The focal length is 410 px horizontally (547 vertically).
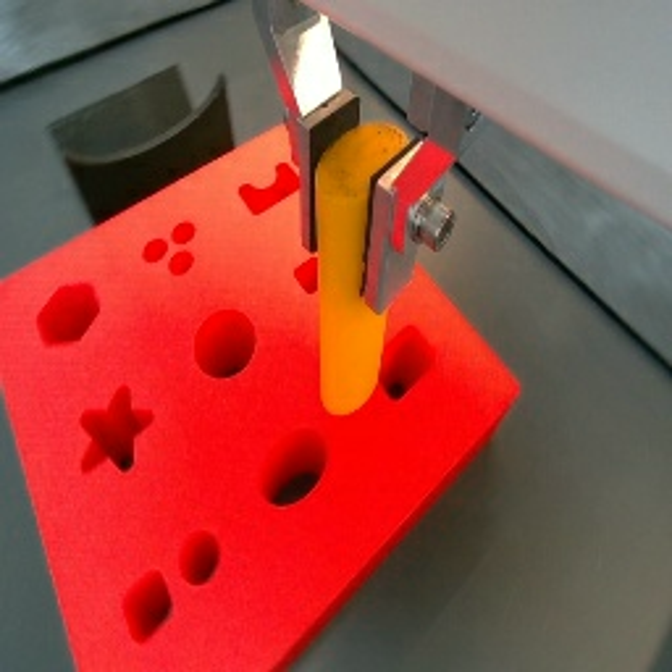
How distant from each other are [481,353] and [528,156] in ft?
0.591

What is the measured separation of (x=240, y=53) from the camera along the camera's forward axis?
45.6 cm

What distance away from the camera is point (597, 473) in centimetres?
25.8

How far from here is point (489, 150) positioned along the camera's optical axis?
0.360m

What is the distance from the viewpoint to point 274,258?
262 millimetres

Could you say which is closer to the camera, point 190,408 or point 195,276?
point 190,408

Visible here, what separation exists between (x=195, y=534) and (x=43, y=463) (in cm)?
8.3

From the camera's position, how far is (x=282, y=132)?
318 mm

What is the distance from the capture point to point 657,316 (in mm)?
292

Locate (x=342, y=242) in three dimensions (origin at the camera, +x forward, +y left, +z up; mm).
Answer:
(131, -5, 23)

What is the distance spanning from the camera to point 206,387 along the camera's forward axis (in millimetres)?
222

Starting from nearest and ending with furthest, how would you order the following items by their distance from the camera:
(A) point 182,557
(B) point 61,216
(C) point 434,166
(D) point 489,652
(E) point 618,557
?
(C) point 434,166, (A) point 182,557, (D) point 489,652, (E) point 618,557, (B) point 61,216

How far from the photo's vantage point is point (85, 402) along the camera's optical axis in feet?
0.710

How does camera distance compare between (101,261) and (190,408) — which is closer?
(190,408)

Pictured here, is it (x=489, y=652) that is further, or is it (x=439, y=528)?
(x=439, y=528)

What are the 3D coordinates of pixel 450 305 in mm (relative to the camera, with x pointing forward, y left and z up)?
(250, -74, 15)

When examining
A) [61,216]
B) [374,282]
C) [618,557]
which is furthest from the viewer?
[61,216]

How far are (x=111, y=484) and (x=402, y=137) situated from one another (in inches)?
6.99

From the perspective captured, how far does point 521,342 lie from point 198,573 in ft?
0.794

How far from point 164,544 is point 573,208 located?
33.6 centimetres

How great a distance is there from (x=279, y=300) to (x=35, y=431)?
13.8 centimetres

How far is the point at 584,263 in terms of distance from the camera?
1.046 feet

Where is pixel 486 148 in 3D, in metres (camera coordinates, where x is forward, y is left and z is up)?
(0.361, -0.140, 0.126)
